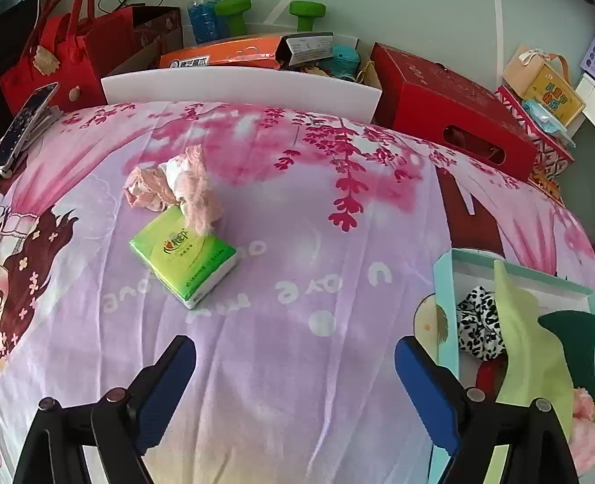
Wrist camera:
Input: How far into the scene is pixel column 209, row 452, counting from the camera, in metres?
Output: About 0.117 meters.
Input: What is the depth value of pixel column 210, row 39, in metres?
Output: About 0.438 meters.
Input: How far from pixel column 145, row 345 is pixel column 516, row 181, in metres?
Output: About 0.515 meters.
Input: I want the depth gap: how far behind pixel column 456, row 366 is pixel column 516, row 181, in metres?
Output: About 0.188 meters.
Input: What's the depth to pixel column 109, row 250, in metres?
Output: About 0.176 meters.
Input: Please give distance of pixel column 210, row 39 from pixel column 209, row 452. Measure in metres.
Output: About 0.657 meters.
